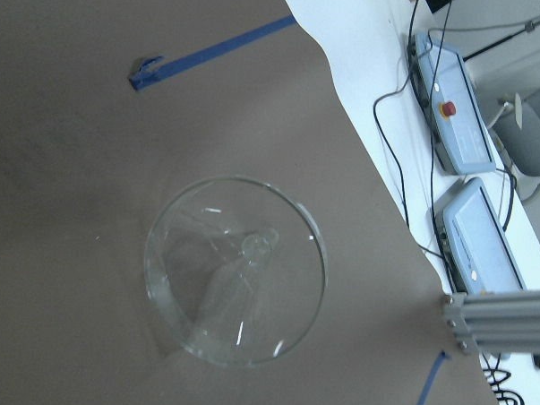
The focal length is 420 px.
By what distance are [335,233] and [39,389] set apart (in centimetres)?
27.5

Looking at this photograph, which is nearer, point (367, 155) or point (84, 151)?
point (84, 151)

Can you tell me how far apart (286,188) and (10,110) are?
8.61 inches

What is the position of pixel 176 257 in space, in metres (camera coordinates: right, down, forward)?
(-0.065, 0.038, 0.291)

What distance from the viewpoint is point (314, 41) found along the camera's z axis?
464 millimetres

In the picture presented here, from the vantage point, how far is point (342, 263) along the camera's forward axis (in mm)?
407

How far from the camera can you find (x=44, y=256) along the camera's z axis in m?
0.24

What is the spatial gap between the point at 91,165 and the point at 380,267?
30.6 centimetres

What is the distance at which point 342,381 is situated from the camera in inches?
14.48

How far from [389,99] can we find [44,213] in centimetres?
65.1

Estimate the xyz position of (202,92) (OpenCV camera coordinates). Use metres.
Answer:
(-0.055, -0.090, 0.342)

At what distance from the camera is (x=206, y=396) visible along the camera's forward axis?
281mm

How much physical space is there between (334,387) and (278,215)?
0.16 meters

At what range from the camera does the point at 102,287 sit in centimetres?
25.4

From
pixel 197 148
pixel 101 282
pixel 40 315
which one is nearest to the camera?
pixel 40 315

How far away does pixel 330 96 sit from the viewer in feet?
1.51

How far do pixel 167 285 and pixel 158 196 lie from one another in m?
0.06

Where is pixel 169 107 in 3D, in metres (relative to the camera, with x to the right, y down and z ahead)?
(-0.076, -0.072, 0.317)

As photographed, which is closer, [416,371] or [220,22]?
[220,22]

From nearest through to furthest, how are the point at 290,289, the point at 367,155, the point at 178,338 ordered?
the point at 178,338
the point at 290,289
the point at 367,155

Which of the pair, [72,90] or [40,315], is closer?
[40,315]

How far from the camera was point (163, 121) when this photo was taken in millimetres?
310

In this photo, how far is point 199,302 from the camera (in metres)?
0.29
